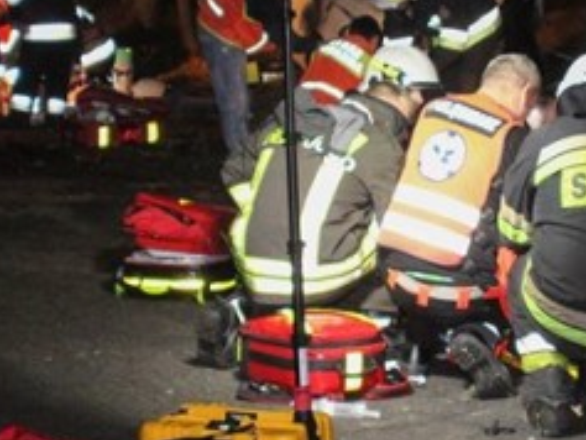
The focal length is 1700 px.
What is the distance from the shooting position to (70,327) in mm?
8658

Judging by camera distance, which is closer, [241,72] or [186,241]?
[186,241]

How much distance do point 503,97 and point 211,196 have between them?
5.18 m

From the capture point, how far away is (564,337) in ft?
21.6

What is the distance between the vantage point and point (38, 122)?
1565cm

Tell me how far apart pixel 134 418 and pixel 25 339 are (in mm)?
1579

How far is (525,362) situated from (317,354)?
0.85m

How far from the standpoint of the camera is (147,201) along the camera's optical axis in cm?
898

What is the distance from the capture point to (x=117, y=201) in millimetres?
12354

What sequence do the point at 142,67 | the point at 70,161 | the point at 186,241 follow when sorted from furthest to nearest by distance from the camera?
1. the point at 142,67
2. the point at 70,161
3. the point at 186,241

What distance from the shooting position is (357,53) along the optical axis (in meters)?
9.47

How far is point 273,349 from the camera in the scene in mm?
7156

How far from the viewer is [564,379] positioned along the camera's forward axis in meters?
6.66

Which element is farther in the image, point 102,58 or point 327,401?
point 102,58

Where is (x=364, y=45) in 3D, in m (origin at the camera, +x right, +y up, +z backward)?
(0.41, 0.99, -9.65)

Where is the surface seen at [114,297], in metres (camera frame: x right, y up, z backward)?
(-0.96, -0.42, -9.30)

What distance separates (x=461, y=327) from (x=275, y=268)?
86 cm

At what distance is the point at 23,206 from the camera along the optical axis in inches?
477

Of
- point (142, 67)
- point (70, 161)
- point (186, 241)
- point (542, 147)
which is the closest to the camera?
point (542, 147)

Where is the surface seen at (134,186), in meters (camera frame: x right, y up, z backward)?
(-1.20, 0.25, -12.97)

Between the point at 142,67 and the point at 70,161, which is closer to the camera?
the point at 70,161

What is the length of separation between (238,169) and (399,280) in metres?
1.09

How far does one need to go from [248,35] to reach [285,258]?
4.88 metres
